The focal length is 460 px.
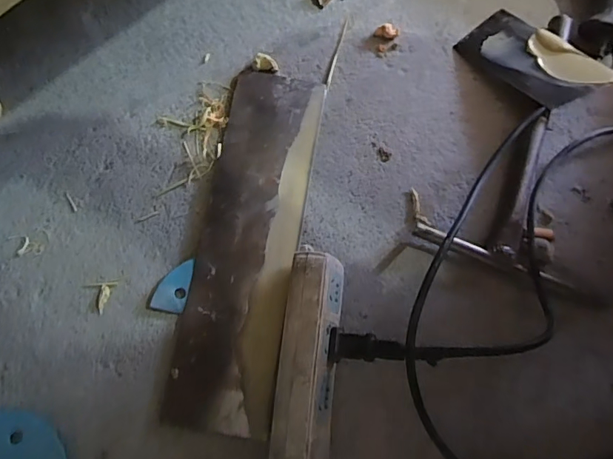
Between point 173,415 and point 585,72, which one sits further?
point 585,72

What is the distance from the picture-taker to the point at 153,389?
391 millimetres

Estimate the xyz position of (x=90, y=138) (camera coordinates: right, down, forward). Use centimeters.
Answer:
(-20.9, -8.8, 44.3)

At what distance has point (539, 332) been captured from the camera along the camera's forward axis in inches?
14.28

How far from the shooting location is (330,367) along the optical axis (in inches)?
14.42

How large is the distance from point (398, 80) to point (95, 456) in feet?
1.461

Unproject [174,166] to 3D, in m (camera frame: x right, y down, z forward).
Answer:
(-0.127, -0.061, 0.440)

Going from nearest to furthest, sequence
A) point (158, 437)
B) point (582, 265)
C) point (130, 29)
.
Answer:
point (158, 437) < point (582, 265) < point (130, 29)

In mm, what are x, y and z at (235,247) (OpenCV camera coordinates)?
(-64, 16, 414)

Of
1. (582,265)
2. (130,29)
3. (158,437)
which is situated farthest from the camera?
(130,29)

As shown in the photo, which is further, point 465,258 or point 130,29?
point 130,29

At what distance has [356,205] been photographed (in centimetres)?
43.7

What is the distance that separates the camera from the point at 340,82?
1.538 feet

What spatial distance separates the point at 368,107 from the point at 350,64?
0.173 ft

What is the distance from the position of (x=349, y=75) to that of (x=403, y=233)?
0.576 ft

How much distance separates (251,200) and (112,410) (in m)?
0.216

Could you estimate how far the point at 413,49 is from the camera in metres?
0.485

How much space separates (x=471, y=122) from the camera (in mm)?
458

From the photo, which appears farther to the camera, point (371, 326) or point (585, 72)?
point (585, 72)

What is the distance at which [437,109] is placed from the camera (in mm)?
466

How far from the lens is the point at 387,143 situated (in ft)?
1.491

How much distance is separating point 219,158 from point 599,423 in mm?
398

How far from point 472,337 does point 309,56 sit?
31.7 centimetres
